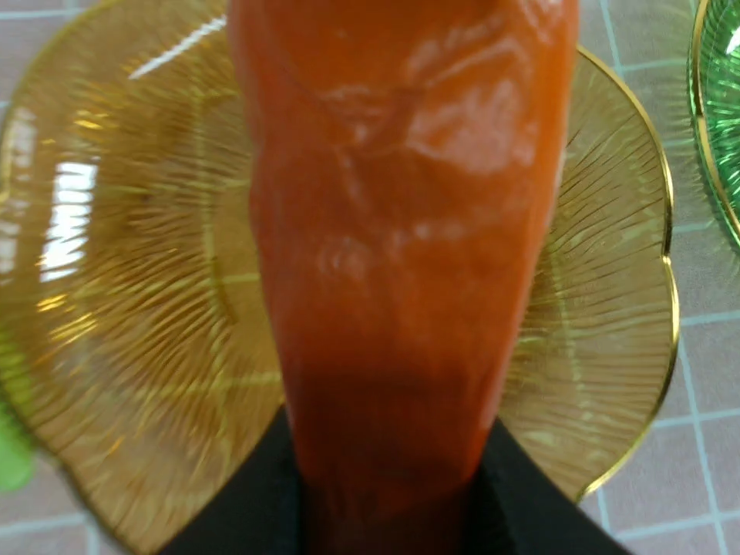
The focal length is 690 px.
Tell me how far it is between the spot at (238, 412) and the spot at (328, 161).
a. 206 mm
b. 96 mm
a
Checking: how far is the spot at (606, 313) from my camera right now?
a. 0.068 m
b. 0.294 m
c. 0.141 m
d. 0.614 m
b
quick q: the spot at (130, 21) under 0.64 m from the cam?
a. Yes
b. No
a
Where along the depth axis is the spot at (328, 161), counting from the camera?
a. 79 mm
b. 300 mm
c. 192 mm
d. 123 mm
a
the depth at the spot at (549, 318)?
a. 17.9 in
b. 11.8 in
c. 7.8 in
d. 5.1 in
b
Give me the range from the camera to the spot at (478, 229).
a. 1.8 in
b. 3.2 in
b
